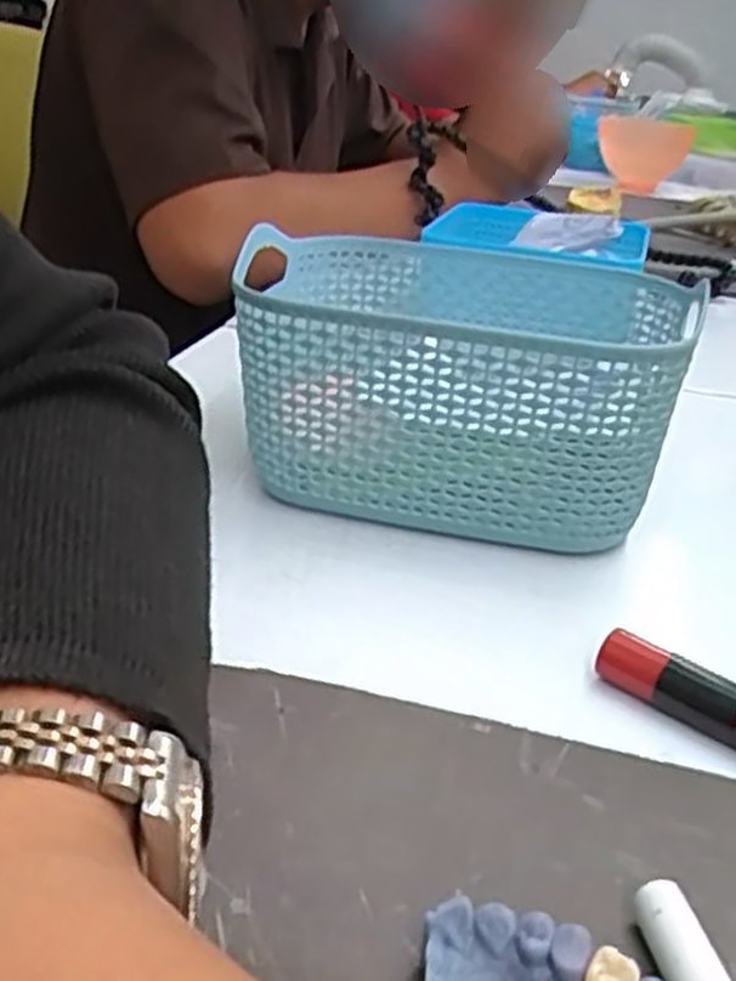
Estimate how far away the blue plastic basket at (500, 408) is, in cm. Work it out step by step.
Edge pixels: (237, 351), (670, 424)
Physical span ≈ 17.4 cm
Apparent span = √((670 - 237)² + (424 - 351)²) = 439 px
Focal length ≈ 960 px
Depth = focal length × physical span / apparent span = 960 × 17.4 / 439 = 38.1 cm
